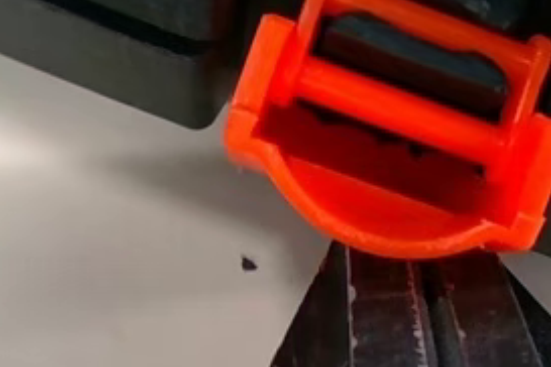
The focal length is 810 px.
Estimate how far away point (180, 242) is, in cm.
10.3
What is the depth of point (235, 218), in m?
0.10
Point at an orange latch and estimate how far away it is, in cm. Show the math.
Location: (400, 124)
Edge pixels: (354, 245), (445, 12)
Size in the image = √((445 − 354)² + (245 − 12)²) = 250 px
Actual size ≈ 2.1 cm
Depth = focal length × actual size ÷ size in the image = 810 × 2.1 ÷ 250 = 6.8 cm
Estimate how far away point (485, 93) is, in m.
0.07
